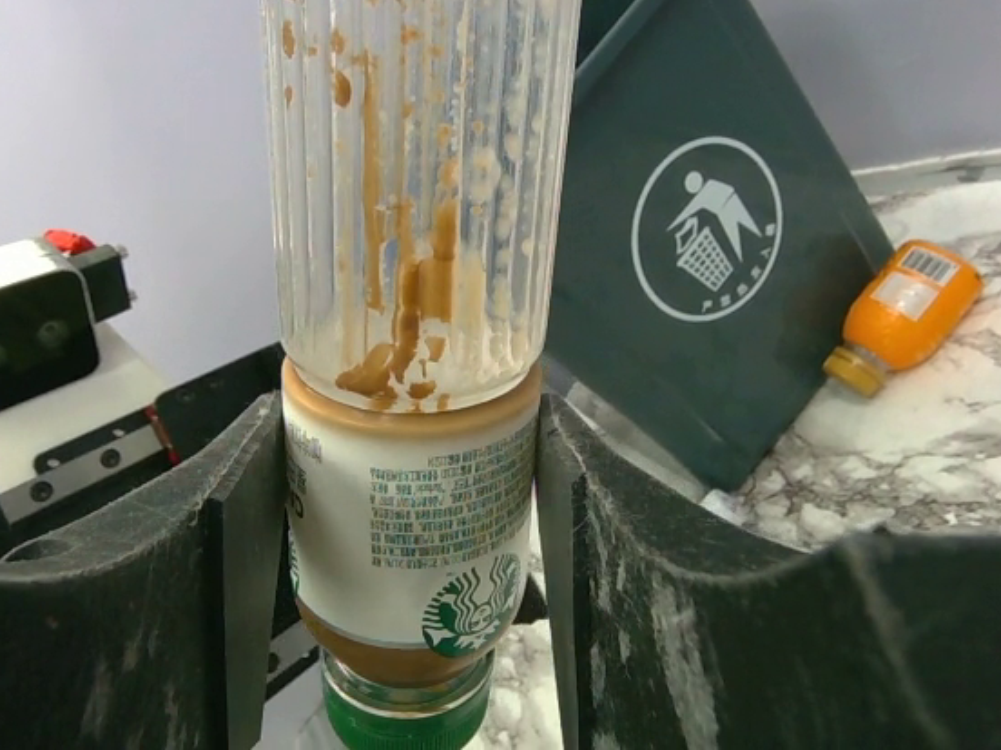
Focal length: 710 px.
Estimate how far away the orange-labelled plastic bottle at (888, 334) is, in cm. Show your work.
Real span ≈ 11.8 cm
Endpoints: (849, 386), (951, 254)
Span in pixels = √((951 − 849)² + (386 − 254)²) = 167 px
Depth = focal length × real span / span in pixels = 710 × 11.8 / 167 = 50.2 cm
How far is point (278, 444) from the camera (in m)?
0.129
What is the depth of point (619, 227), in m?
0.475
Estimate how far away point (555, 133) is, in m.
0.112
